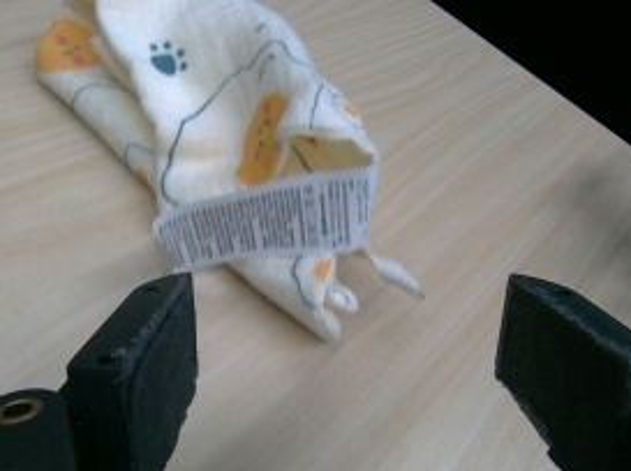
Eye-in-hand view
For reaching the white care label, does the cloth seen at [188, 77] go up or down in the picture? down
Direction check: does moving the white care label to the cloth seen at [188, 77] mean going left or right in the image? left
